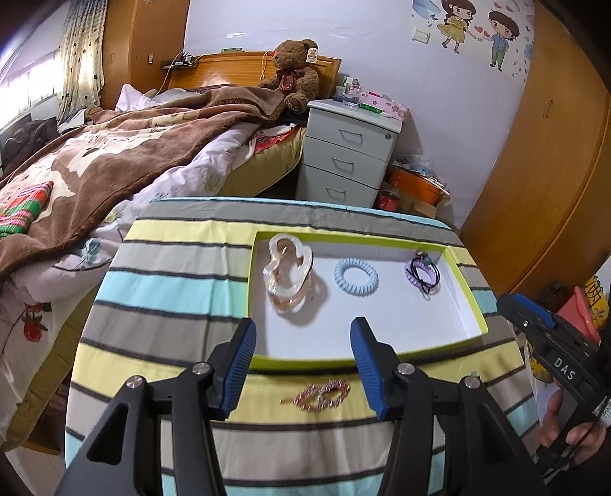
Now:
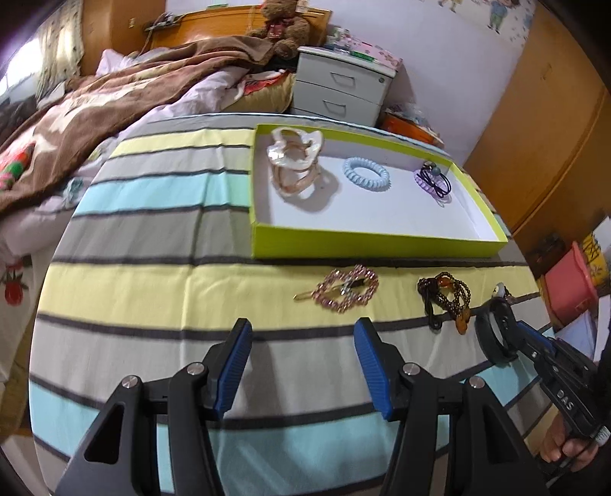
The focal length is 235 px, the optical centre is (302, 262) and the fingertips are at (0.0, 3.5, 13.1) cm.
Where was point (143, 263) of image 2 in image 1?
[163, 363]
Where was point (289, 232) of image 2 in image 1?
[278, 361]
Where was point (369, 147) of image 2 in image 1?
[361, 246]
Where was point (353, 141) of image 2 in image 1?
[345, 242]
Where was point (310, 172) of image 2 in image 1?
[302, 287]
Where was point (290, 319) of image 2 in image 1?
[276, 417]
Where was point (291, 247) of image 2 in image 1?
[279, 366]
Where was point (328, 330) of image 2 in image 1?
[304, 426]
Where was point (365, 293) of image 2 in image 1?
[336, 399]
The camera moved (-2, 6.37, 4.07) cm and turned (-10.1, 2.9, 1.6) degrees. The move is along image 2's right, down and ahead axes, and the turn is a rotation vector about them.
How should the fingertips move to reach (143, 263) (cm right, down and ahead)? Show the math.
Match in image 1: (163, 363)
Lens distortion: too large to triangulate
Estimated depth ≈ 14.0 cm
Right of the camera ≈ -11.3 cm
Down from the camera ≈ 0.1 cm
From the fingertips = (right, down, depth) − fingertips = (-11.3, 0.1, 14.0) − (0.0, 3.5, 13.1) = (-11.3, -3.4, 0.9) cm
Between the fingers? no
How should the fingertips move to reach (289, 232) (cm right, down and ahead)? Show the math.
Match in image 1: (278, 361)
Lens distortion: too large to triangulate
Estimated depth ≈ 13.8 cm
Right of the camera = (x − centre x) × depth ÷ focal length = (289 − 302) × 13.8 ÷ 235 = -0.8 cm
Down from the camera = (y − centre y) × depth ÷ focal length = (232 − 262) × 13.8 ÷ 235 = -1.8 cm
From the fingertips = (right, down, depth) − fingertips = (-0.8, -1.8, 13.8) − (0.0, 3.5, 13.1) = (-0.8, -5.3, 0.7) cm
Between the fingers? no
